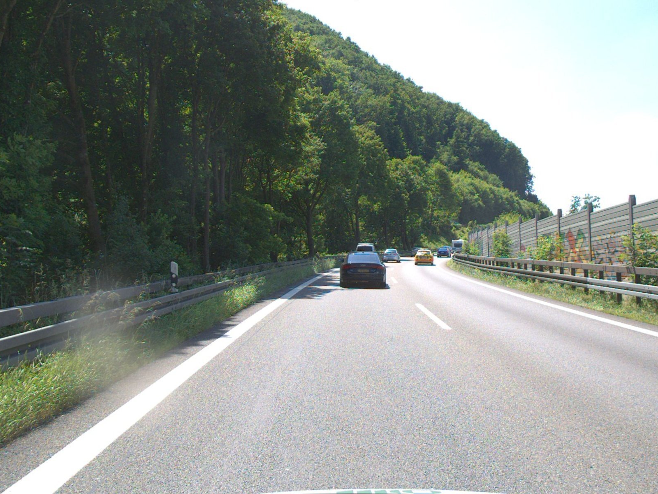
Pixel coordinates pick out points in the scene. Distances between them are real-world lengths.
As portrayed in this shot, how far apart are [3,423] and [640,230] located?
16.9m

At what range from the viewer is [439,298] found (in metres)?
20.9

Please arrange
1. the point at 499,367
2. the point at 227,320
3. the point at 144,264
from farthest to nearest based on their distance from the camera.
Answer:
the point at 144,264
the point at 227,320
the point at 499,367

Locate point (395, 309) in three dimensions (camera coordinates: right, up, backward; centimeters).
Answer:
(167, -150, -1667)

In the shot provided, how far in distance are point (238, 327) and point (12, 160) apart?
661cm

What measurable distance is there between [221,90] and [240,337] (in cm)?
1659

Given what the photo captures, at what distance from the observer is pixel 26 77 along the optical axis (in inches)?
704

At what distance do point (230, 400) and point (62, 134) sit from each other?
26.7 meters

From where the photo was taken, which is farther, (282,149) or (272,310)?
(282,149)

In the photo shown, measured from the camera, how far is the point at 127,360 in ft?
27.2

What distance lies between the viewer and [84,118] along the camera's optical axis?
25.9m

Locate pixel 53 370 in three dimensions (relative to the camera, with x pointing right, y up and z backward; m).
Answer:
(-2.57, -1.10, -6.31)

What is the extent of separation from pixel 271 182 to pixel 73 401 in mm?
43175

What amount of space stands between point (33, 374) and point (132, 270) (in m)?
9.93

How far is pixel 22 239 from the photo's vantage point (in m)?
14.6

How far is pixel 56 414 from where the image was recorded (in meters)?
6.14

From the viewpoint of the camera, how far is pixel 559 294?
2211 cm

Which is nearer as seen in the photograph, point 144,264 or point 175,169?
point 144,264

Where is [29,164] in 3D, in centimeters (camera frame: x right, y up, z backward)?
(-662, 174, -1493)

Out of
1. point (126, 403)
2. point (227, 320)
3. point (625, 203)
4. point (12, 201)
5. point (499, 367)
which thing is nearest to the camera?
point (126, 403)

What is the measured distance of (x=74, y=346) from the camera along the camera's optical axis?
7739 millimetres

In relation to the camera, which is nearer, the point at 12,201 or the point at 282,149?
the point at 12,201

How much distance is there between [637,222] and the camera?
21.5m
